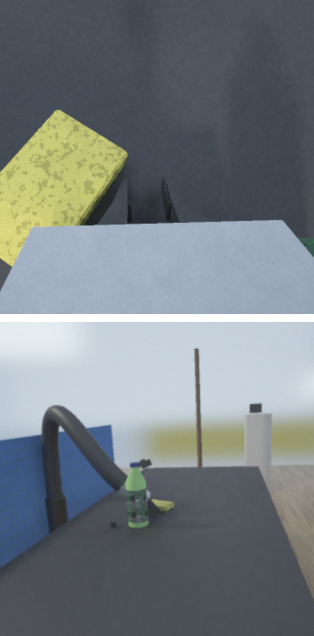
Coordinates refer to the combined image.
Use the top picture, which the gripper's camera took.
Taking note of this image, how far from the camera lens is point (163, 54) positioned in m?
0.220

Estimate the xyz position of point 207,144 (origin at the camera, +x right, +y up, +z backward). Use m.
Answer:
(0.043, 0.012, -0.195)

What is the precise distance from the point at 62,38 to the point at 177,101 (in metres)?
0.130

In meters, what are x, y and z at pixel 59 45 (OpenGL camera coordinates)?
(-0.096, 0.109, -0.201)

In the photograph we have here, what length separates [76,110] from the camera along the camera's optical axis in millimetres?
182

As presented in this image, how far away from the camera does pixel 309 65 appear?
9.86 inches

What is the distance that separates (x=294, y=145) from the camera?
21.1 cm

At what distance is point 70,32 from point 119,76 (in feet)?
0.234

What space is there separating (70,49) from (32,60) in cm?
3.8

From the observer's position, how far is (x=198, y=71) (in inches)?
8.70

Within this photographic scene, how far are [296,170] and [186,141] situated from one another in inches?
3.87

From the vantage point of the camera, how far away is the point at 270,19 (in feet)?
0.872

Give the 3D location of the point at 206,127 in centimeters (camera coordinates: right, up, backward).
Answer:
(4.3, 2.6, -20.0)

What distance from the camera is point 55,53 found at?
0.197 metres

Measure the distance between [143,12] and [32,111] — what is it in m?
0.162

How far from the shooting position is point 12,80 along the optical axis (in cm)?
17.9

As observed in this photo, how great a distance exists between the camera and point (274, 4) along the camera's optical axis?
0.277 meters
